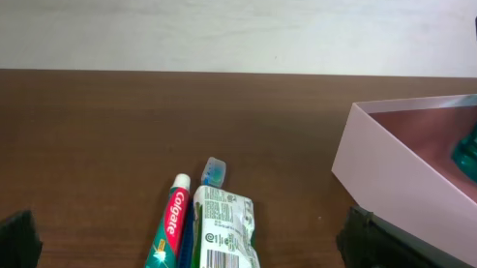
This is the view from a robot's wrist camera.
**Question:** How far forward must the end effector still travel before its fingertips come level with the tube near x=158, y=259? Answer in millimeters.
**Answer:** Estimated 103 mm.

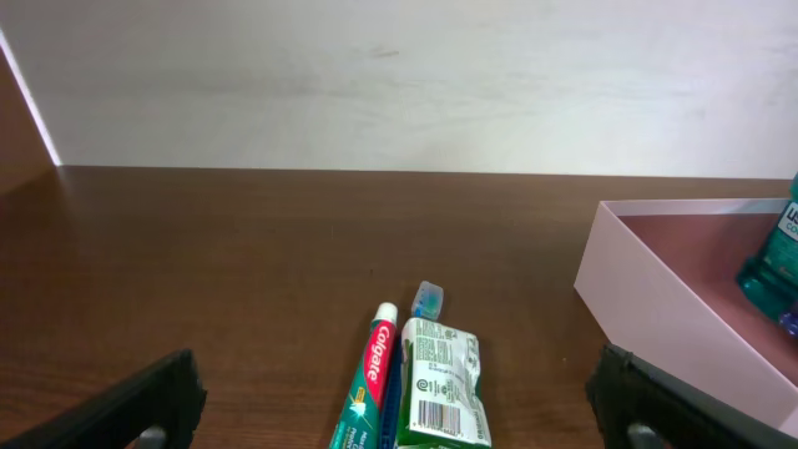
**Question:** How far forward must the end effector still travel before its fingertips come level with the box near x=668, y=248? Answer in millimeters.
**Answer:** Estimated 251 mm.

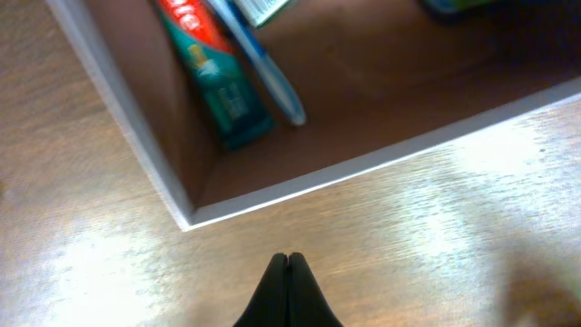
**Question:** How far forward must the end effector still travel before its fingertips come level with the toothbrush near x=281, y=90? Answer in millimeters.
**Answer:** Estimated 114 mm.

